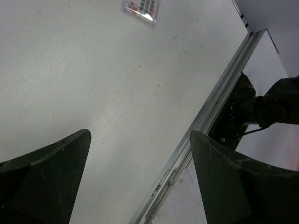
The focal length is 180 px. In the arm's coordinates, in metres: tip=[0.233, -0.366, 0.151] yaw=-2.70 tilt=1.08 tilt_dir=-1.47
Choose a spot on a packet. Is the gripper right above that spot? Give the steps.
Packet: pixel (142, 7)
Spot straight below the gripper: (92, 132)
Error right in the picture: about 0.075 m
Error up in the picture: about 0.215 m
Picture right, in the arm's axes = (cos(yaw), sin(yaw)) = (cos(-2.70), sin(-2.70)) = (-0.904, -0.427)
Picture up, in the arm's axes = (-sin(yaw), cos(yaw)) = (0.427, -0.904)
Move = error right * picture right + error up * picture up = 0.075 * (-0.904, -0.427) + 0.215 * (0.427, -0.904) = (0.024, -0.226) m
New position = tip + move = (0.233, -0.366) + (0.024, -0.226) = (0.257, -0.592) m
Distance to move = sqrt(0.024^2 + (-0.226)^2) = 0.227 m
Lined up (within 0.02 m)? 0.227 >= 0.02, so no
